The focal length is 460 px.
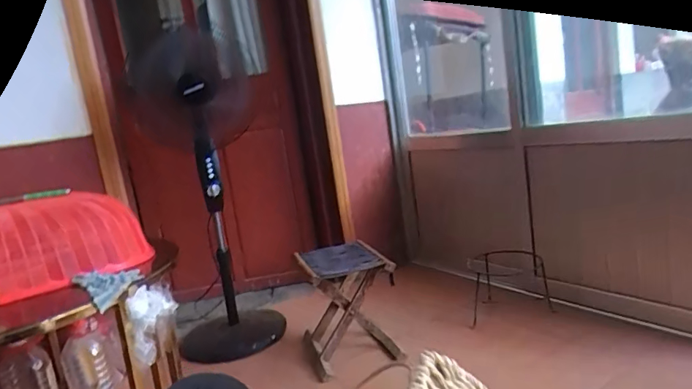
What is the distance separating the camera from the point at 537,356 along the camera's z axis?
55.65 inches

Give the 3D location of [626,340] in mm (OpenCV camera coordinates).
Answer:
(835, 434, 1372)

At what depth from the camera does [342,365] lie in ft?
4.937

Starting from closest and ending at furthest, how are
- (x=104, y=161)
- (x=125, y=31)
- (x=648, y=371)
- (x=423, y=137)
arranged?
1. (x=648, y=371)
2. (x=104, y=161)
3. (x=125, y=31)
4. (x=423, y=137)

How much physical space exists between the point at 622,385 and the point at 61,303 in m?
1.304

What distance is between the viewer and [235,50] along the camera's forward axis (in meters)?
1.590

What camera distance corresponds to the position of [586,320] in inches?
58.61

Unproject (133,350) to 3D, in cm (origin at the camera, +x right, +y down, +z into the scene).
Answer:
(-41.5, 30.5, 90.1)

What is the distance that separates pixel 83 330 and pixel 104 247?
402mm

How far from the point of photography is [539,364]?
1402 mm

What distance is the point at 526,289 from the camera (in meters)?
1.691

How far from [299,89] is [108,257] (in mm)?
924

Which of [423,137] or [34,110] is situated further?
[423,137]

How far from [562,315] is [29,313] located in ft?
4.929

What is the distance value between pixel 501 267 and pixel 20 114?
161.0cm

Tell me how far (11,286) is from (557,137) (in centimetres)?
149.4

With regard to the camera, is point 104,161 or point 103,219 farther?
point 104,161

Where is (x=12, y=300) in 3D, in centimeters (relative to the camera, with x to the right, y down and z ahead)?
(-64.8, 20.7, 89.7)

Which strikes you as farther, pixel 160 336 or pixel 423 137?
pixel 423 137

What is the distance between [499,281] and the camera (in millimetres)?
1663

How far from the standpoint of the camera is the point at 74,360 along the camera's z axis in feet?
4.429

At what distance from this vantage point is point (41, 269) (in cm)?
93.4

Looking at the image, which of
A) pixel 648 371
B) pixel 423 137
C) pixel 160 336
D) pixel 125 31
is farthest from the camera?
pixel 423 137
